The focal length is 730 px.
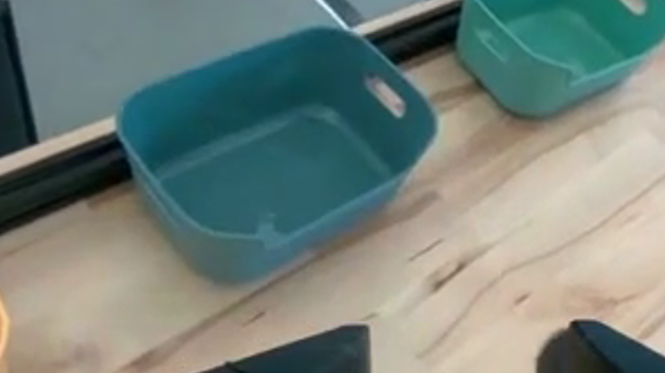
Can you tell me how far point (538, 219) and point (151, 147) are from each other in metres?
0.234

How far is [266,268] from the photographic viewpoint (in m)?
0.378

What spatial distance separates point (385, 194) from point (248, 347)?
0.113 metres

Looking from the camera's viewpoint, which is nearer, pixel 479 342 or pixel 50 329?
pixel 50 329

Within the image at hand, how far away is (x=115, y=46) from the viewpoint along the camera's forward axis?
5.523ft

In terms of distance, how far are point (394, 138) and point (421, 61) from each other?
0.362 ft

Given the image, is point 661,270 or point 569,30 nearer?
point 661,270

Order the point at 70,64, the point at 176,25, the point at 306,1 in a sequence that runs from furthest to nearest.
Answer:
the point at 306,1
the point at 176,25
the point at 70,64

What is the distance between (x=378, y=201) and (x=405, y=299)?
0.057 meters

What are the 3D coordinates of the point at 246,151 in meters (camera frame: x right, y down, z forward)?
(-0.050, -0.020, 0.437)

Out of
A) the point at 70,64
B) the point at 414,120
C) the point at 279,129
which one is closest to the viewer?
the point at 414,120

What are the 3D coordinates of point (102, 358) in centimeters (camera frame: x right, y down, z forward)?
(-10.7, 8.1, 34.8)

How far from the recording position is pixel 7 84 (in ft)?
3.008

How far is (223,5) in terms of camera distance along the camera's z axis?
1.836 m

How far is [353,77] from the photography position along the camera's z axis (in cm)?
44.2

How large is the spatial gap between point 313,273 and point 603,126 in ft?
0.834

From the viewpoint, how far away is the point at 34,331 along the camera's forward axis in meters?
0.352

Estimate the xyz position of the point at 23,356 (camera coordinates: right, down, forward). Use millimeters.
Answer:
(-141, 78, 343)

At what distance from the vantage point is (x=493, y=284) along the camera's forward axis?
0.412 metres

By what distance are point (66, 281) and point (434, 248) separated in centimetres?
19.8

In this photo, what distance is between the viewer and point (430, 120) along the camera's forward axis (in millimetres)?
405

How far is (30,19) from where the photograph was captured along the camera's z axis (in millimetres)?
1697
